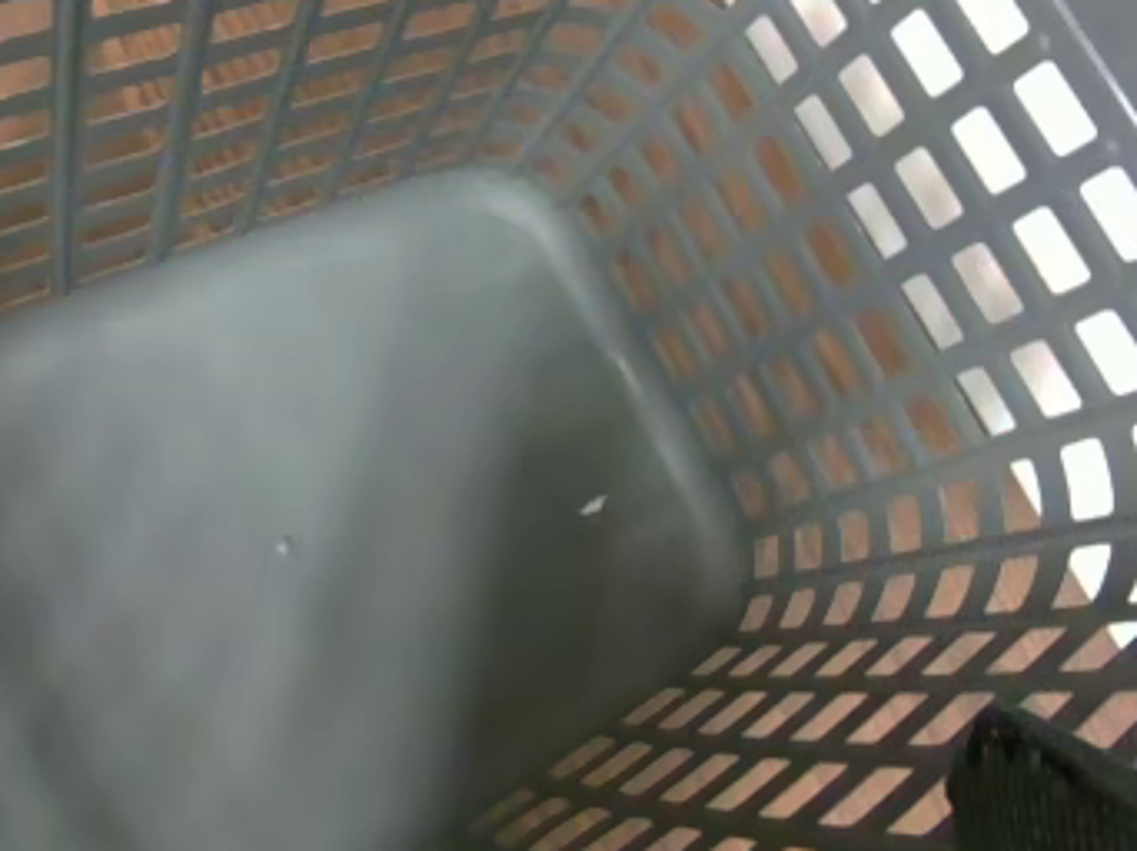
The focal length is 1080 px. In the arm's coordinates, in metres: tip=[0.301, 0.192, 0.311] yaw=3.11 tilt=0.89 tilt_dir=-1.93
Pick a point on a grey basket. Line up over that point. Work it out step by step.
Grey basket: at (1018, 354)
Where the gripper would land: (85, 795)
Error right in the picture ~ 0.255 m
Error up in the picture ~ 0.132 m
Picture right, in the arm's axes = (cos(yaw), sin(yaw)) = (cos(3.11), sin(3.11)) = (-1.000, 0.032)
Picture up, in the arm's axes = (-sin(yaw), cos(yaw)) = (-0.032, -1.000)
Move = error right * picture right + error up * picture up = 0.255 * (-1.000, 0.032) + 0.132 * (-0.032, -1.000) = (-0.259, -0.124) m
New position = tip + move = (0.301, 0.192) + (-0.259, -0.124) = (0.042, 0.068) m
Length of the move = sqrt((-0.259)**2 + (-0.124)**2) = 0.287 m
Lined up before the move (within 0.02 m)? 0.287 >= 0.02, so no
